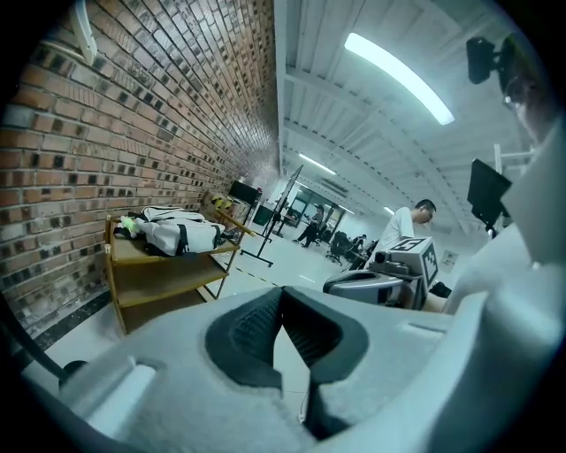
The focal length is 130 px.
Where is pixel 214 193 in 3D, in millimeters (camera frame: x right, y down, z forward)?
(-733, -331, 1345)

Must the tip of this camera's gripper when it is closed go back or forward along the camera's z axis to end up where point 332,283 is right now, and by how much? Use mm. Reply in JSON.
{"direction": "forward", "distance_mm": 34}

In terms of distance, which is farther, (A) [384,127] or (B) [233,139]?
(A) [384,127]

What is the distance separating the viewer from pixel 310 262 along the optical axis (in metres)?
3.28

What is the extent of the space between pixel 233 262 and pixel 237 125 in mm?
1711

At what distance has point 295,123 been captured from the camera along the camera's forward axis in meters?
2.81

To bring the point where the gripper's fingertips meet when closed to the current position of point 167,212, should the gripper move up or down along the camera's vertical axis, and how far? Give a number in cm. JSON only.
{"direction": "up", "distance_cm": 11.2}

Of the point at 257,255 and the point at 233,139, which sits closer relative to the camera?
the point at 233,139

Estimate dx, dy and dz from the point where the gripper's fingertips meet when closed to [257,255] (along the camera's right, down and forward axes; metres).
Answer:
(-0.412, 0.475, 2.073)

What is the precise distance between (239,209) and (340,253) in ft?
12.78

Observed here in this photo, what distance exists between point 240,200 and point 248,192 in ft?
0.52

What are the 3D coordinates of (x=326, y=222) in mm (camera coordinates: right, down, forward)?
(1492, -42, 4315)

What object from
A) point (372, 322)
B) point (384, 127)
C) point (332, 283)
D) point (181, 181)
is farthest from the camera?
point (384, 127)

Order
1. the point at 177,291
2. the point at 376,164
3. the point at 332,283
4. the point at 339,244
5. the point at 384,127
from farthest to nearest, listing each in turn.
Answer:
the point at 339,244, the point at 376,164, the point at 384,127, the point at 177,291, the point at 332,283

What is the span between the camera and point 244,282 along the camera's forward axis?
1491 millimetres

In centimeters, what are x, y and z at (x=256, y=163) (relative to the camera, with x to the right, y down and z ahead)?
(-50.4, -118.0, 244.5)

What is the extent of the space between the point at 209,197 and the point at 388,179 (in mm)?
4178

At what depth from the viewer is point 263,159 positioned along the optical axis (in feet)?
9.33

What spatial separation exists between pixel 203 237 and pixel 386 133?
2909 millimetres

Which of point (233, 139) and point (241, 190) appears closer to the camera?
point (233, 139)

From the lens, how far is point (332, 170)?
140.29 inches

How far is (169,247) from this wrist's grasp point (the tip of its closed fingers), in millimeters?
495

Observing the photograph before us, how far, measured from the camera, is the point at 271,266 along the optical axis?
2199 millimetres

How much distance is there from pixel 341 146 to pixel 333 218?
229.4 cm

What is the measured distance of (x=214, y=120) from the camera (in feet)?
2.78

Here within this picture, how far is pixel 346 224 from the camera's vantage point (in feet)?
14.29

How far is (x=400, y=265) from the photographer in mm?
153
